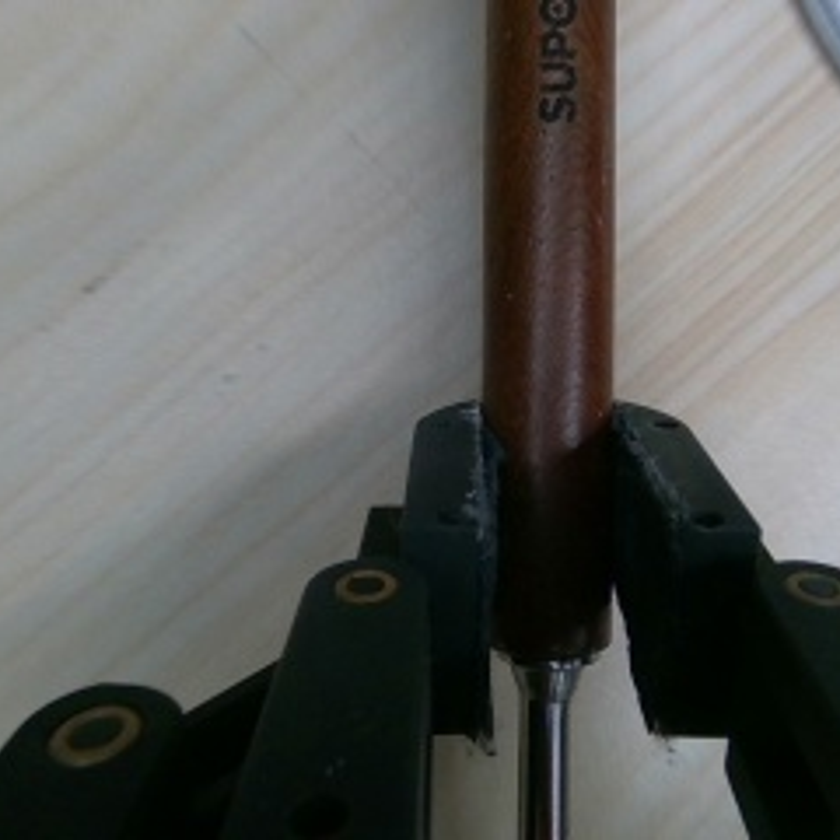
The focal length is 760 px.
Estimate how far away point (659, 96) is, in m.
0.131
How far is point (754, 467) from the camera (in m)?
0.126
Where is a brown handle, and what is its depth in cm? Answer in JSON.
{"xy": [547, 120], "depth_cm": 9.0}
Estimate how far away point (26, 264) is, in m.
0.122
